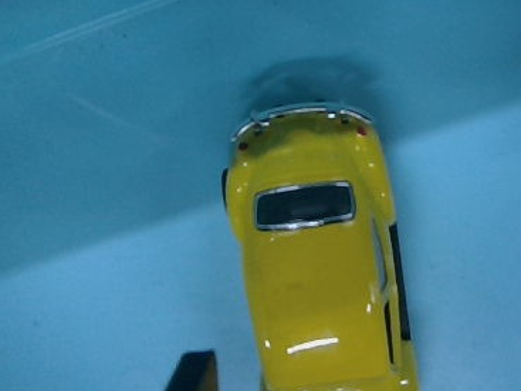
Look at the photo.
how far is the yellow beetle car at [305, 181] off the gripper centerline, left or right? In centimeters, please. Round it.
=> I'd say 2 cm left.
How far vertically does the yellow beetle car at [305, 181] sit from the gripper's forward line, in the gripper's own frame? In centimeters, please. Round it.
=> I'd say 4 cm up.
